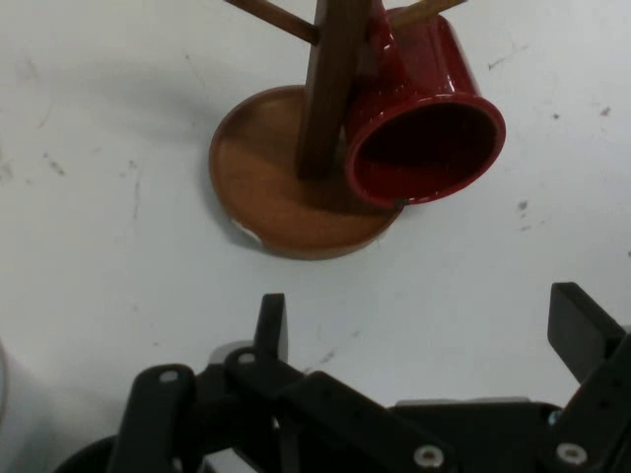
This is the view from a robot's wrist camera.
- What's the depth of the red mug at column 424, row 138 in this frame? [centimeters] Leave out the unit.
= 43.5
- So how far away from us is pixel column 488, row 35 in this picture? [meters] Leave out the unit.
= 0.560
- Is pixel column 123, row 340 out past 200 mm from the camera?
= yes
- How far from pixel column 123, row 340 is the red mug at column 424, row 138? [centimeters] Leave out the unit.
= 25.0
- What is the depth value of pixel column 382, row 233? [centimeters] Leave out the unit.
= 43.1
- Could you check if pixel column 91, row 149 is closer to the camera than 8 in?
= no
